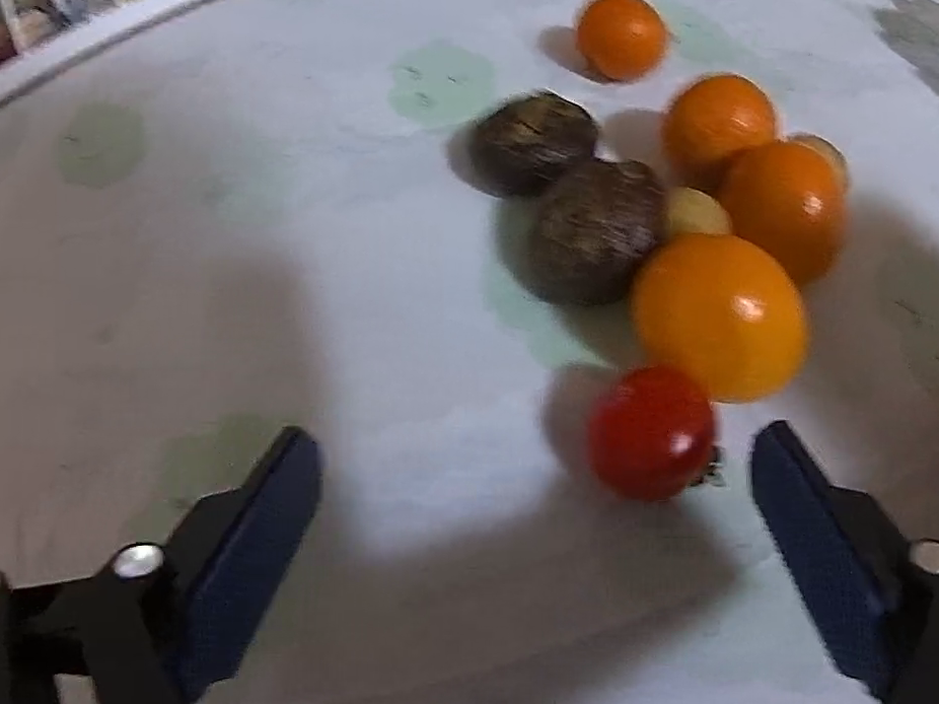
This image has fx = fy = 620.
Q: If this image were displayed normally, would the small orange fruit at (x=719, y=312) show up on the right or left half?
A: right
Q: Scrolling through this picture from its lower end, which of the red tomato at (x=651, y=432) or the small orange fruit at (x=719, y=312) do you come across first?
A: the red tomato
